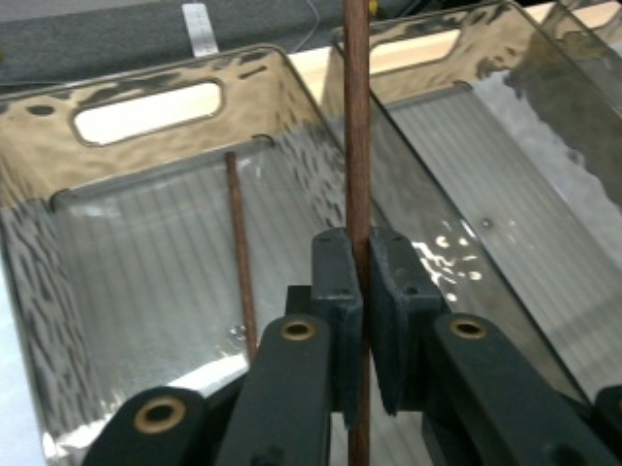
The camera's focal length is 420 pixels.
How far is the long brown chopstick @ column 354, row 117 from me, looking through this camera?
A. 8.7 centimeters B. 14.2 centimeters
Answer:
A
What depth would a depth sensor at the camera report for point column 183, row 173?
A. 28.1 centimeters B. 8.2 centimeters C. 15.2 centimeters
Answer:
A
Depth reading at point column 127, row 243?
A. 15.2 centimeters B. 25.3 centimeters
Answer:
B
Tell me how far it is between the long brown chopstick @ column 354, row 117 and point column 189, row 319.
A. 4.7 centimeters B. 9.3 centimeters C. 2.4 centimeters D. 18.2 centimeters
Answer:
D
